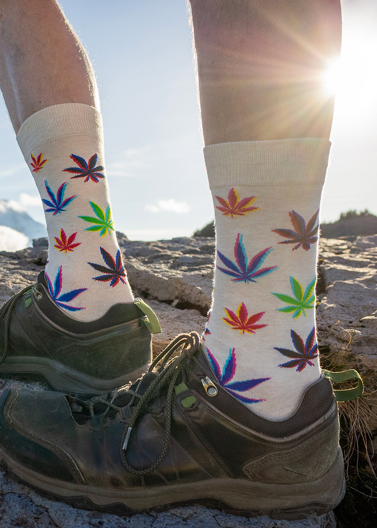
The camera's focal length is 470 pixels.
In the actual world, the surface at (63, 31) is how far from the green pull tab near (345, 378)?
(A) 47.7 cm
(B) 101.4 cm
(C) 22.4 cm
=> (A)
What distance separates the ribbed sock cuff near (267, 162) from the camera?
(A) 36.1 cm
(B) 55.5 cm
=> (A)
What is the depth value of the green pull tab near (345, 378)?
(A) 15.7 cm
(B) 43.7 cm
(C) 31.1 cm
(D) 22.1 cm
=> (B)
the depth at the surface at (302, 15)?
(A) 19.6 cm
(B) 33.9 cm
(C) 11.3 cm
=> (B)
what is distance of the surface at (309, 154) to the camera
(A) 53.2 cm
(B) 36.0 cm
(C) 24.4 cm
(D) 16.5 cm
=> (B)
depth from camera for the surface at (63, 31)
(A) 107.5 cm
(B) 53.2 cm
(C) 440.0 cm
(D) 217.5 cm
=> (B)
